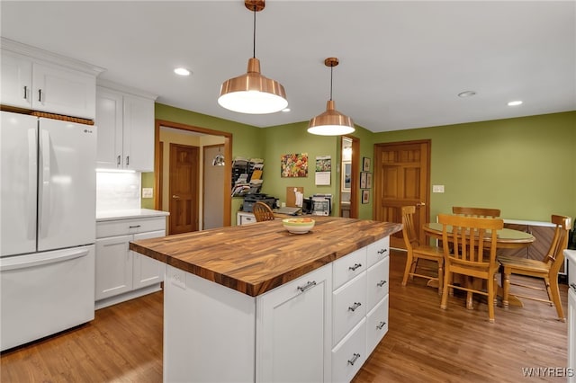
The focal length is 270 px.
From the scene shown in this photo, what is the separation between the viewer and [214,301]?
1.17 meters

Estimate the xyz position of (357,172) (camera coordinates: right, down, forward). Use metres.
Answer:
(1.27, -0.35, 4.89)

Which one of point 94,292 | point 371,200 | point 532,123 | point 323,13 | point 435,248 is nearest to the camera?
point 323,13

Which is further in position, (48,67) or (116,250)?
(116,250)

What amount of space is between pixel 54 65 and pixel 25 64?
0.59 ft

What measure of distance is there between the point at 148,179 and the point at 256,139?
2096 millimetres

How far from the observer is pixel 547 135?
3852 millimetres

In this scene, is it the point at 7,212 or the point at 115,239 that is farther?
the point at 115,239

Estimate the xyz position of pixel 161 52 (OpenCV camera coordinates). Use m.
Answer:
(-1.01, -1.11, 2.16)

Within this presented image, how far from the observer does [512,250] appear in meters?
3.70

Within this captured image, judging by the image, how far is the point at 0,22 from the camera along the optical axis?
5.80 ft

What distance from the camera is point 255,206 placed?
4.00 m

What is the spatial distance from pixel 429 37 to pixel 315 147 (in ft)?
8.71

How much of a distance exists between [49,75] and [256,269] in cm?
250

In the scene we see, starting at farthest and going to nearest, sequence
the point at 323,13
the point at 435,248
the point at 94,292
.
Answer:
1. the point at 435,248
2. the point at 94,292
3. the point at 323,13

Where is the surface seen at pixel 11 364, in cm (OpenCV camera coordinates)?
(-191, 119, 186)

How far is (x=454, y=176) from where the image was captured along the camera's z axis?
461 cm

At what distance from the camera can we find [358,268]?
5.54ft

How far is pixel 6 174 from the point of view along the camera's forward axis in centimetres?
196

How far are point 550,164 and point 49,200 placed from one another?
19.4ft

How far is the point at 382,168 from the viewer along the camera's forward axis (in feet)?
17.7

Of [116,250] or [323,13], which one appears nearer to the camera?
[323,13]

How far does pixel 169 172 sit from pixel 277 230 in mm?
4286
